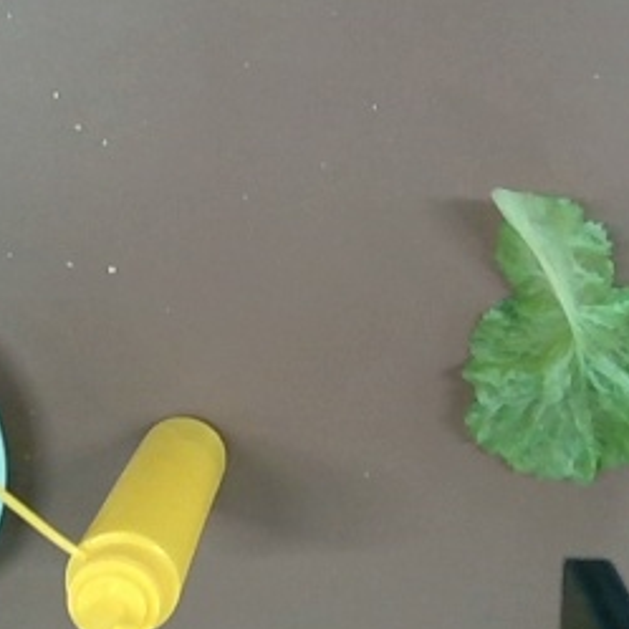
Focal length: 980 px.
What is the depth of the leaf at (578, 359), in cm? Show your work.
True size ≈ 13.9 cm
Edge pixels: (561, 478), (598, 223)
Apparent size = √((598 - 561)² + (478 - 223)²) = 258 px
Depth = focal length · true size / apparent size = 980 · 13.9 / 258 = 52.8 cm
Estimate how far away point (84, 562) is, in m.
0.39
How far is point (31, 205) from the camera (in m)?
0.52
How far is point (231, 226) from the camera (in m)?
0.52
